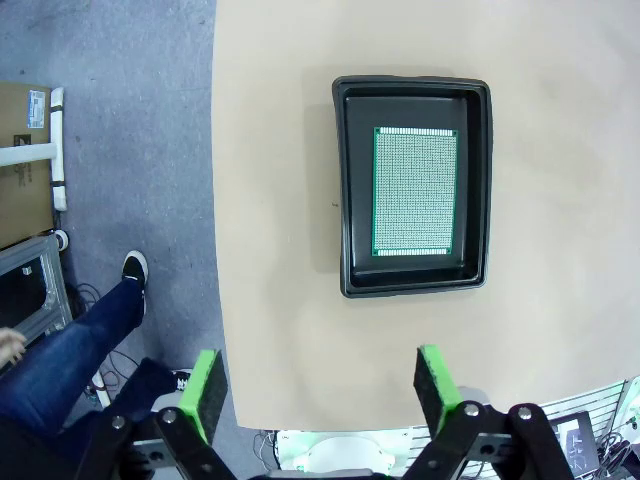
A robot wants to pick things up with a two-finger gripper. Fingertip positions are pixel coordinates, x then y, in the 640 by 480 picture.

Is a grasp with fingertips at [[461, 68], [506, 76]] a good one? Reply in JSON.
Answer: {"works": false, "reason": "slips"}

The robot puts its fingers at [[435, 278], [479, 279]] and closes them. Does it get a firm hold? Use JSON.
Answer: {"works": false, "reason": "finger_hits_object"}

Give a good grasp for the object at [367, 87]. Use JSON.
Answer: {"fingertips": [[325, 170], [360, 173]]}

